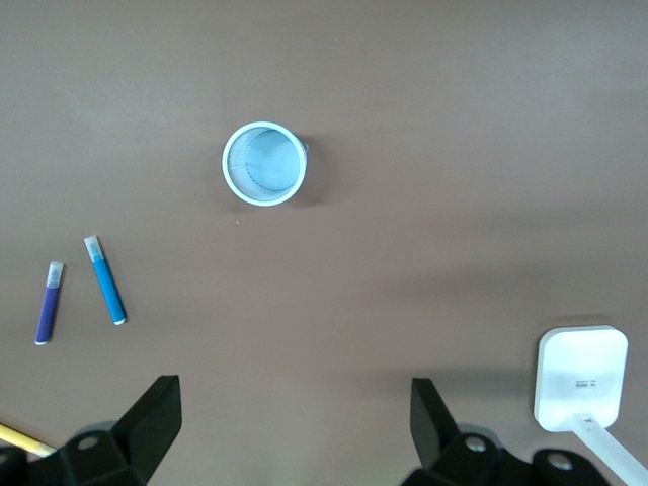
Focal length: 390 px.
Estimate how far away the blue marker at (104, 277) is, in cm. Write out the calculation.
Actual size ≈ 13.0 cm
Endpoints: (90, 237), (120, 323)
Apparent size = √((120 - 90)² + (323 - 237)²) = 91 px
Distance from the camera = focal length × actual size / apparent size = 390 × 13.0 / 91 = 55.7 cm
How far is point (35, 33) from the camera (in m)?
0.485
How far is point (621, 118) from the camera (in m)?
0.498
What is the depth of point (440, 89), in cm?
49.3
